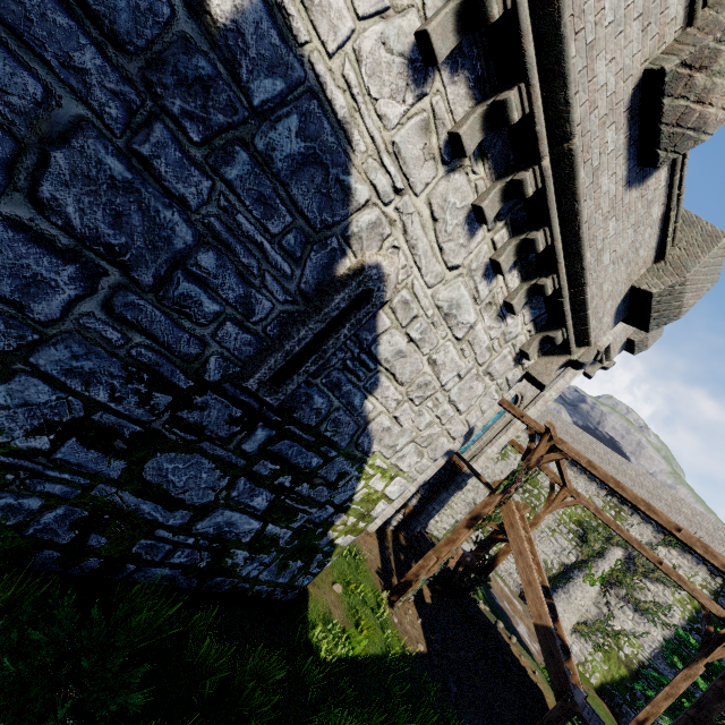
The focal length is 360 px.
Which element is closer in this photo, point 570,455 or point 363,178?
point 363,178

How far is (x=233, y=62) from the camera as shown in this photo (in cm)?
300

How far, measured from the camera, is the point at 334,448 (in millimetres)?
6047

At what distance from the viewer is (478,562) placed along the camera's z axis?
608 inches

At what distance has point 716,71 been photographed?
4.54 m

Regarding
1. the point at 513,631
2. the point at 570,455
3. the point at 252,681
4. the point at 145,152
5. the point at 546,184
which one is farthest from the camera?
the point at 513,631

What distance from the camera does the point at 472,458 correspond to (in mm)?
17609

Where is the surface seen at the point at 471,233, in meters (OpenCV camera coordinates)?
(1.57, -1.85, 5.20)

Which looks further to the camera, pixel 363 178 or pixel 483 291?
pixel 483 291

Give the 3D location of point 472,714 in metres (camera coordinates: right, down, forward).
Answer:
(3.19, 10.16, 10.47)

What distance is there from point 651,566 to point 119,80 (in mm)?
41800

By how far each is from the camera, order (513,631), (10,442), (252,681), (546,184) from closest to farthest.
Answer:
(10,442) < (546,184) < (252,681) < (513,631)

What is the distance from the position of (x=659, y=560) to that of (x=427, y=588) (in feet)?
29.0

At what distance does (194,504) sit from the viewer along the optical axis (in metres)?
5.14

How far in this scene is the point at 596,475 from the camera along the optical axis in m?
11.1

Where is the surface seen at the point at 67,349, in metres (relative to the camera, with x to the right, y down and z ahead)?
(-2.79, -0.12, 3.42)

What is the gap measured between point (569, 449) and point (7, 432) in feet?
43.9

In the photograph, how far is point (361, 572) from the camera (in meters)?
12.0

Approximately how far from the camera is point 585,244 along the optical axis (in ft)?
18.8

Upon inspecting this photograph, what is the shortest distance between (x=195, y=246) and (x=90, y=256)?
0.86m

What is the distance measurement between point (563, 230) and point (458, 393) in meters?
3.27

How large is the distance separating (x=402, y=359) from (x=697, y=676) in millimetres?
15608
